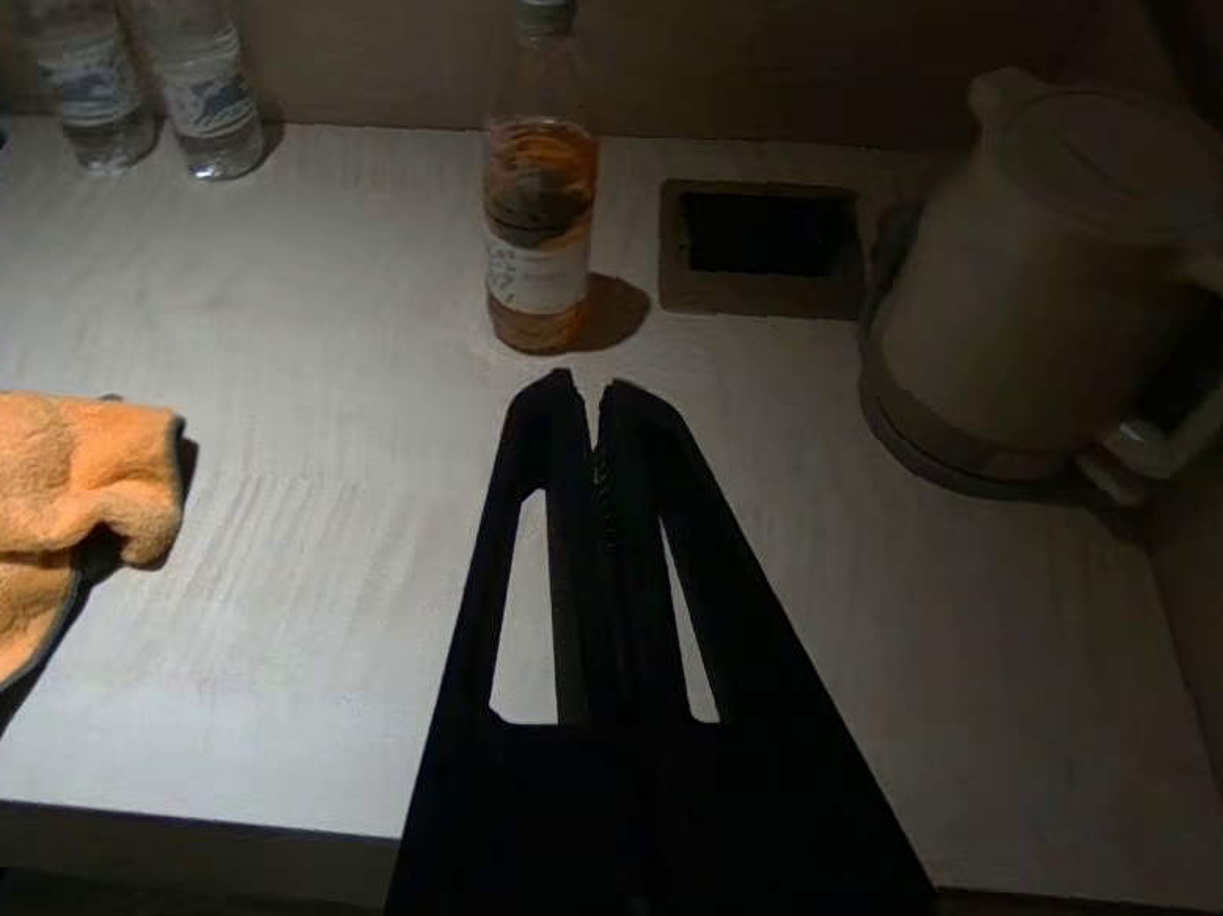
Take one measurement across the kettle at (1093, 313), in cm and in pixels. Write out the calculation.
True span ≈ 20.7 cm
Endpoints: (1018, 492), (1180, 111)
Apparent span = √((1180 − 1018)² + (492 − 111)²) = 414 px
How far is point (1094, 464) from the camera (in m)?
0.54
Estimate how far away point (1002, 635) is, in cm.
53.0
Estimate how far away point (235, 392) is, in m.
0.64
